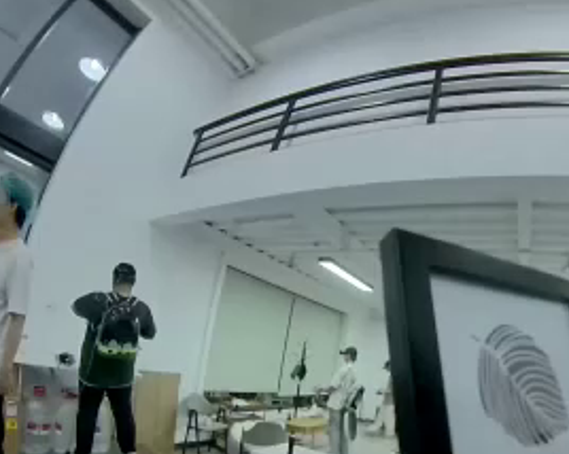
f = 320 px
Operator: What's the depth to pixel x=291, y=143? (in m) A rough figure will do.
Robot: around 3.34 m
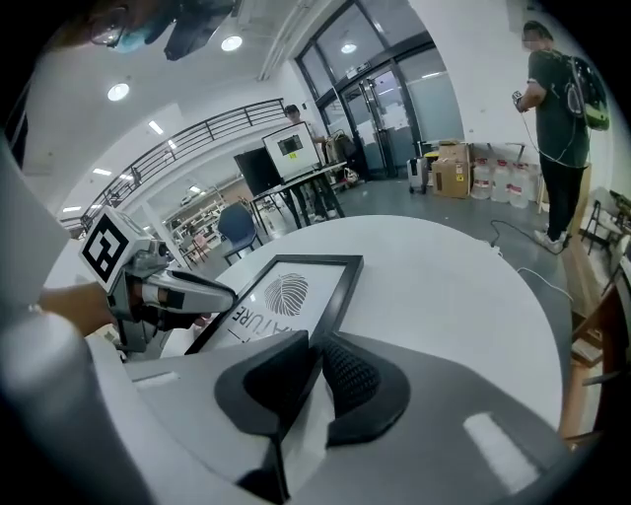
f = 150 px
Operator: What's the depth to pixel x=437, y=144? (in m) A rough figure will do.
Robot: around 1.93 m
